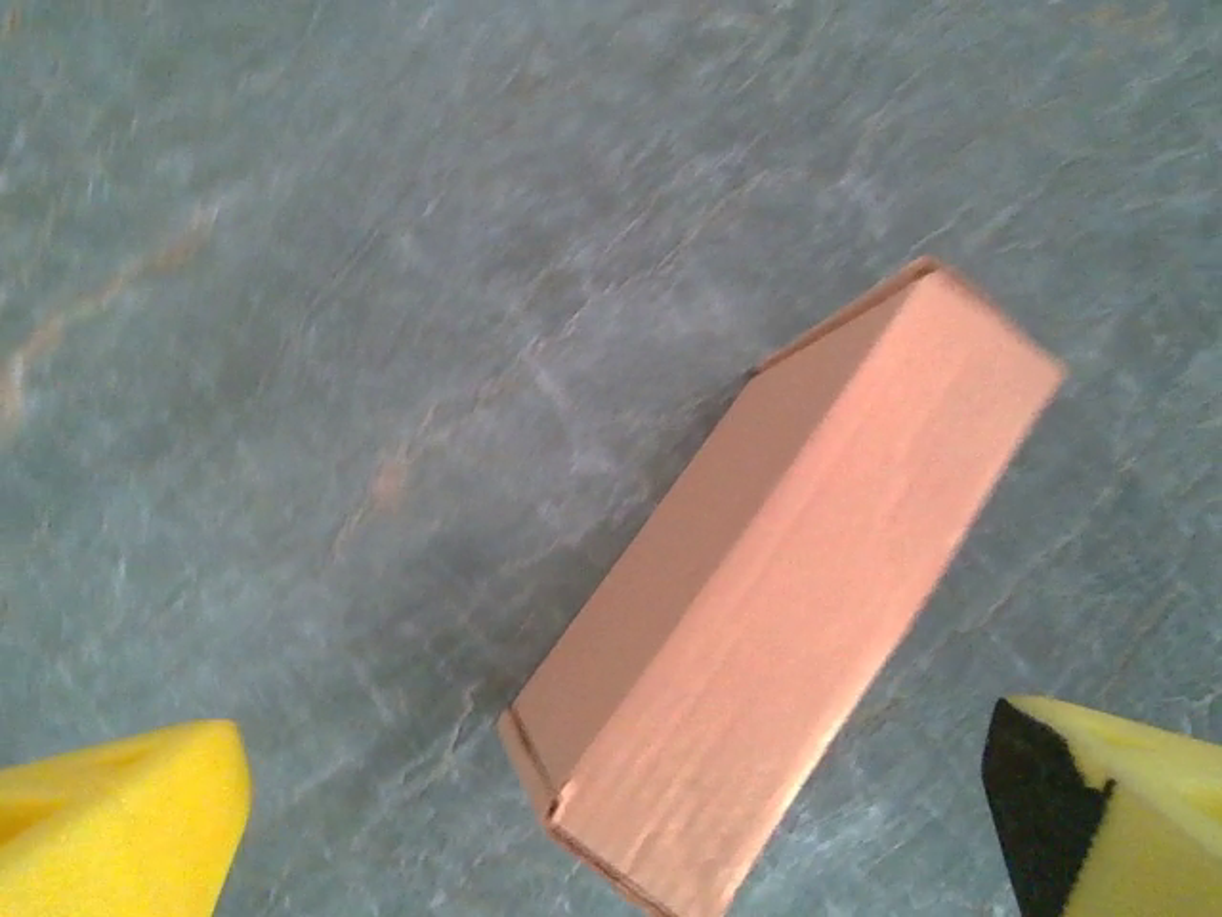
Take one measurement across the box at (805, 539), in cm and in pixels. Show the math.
True size ~ 15.1 cm
Opposite edges: (582, 859), (977, 294)
Apparent size = sqrt((977 - 582)**2 + (859 - 294)**2) = 689 px
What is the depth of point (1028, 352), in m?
0.174
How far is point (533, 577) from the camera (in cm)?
24.7
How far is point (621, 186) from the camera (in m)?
0.273
